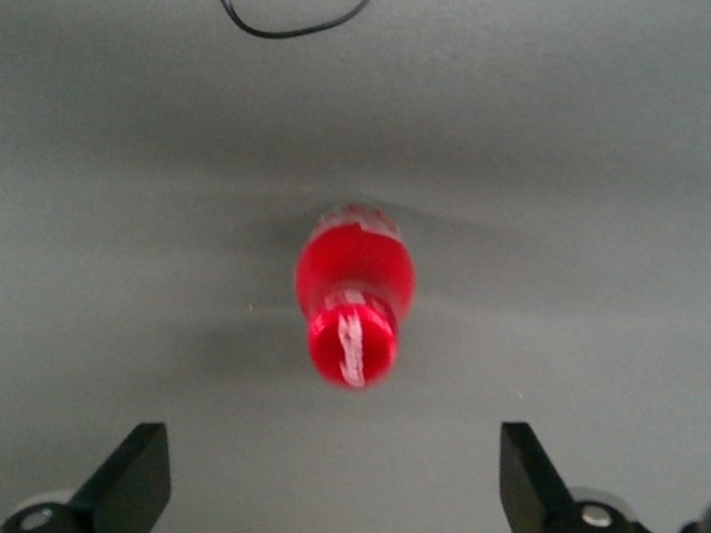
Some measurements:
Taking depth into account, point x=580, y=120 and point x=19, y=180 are 34 centimetres apart.
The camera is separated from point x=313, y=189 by 34 centimetres.
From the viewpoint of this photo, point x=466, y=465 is 37 centimetres away.
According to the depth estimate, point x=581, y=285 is 35 centimetres from the camera.
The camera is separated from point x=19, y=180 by 33 centimetres.
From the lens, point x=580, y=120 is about 33 centimetres away.
